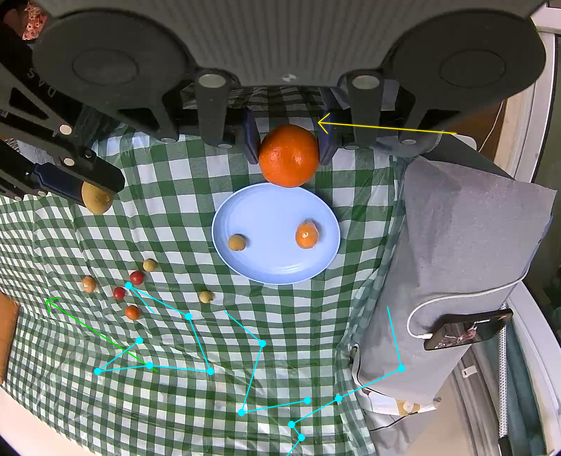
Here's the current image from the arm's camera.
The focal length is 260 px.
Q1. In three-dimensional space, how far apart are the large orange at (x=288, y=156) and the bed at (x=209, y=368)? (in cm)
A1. 69.7 cm

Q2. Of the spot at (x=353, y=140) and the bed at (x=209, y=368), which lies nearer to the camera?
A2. the spot at (x=353, y=140)

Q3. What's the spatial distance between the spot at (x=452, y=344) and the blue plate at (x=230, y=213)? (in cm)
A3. 40.8 cm

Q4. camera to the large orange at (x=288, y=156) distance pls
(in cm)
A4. 13.1 cm

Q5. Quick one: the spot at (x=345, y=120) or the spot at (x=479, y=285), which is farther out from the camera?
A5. the spot at (x=479, y=285)

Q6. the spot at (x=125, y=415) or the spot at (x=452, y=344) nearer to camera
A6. the spot at (x=452, y=344)

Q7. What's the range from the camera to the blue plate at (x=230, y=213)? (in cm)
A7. 39.0 cm

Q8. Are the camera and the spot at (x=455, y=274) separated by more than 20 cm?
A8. yes

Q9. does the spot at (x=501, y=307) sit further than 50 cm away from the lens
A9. no

